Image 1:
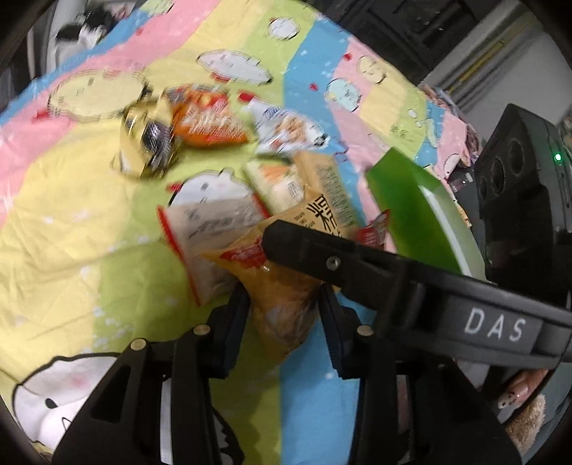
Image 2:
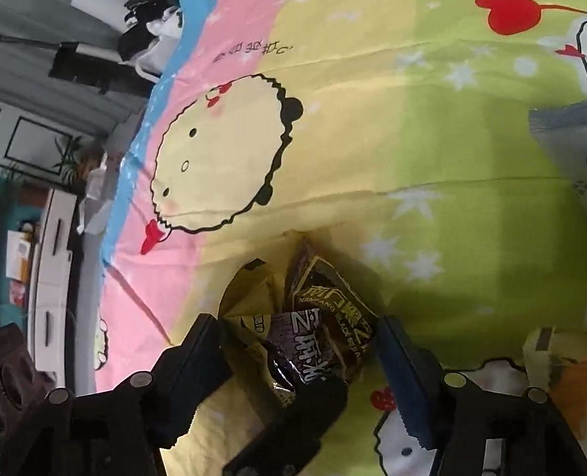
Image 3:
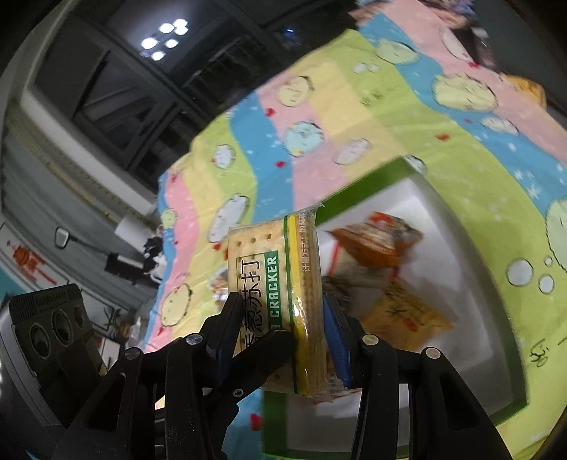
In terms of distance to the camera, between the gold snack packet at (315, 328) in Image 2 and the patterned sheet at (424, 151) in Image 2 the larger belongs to the patterned sheet.
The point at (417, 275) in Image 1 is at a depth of 4 cm.
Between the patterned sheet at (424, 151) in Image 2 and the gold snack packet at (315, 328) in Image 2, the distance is 9 cm.
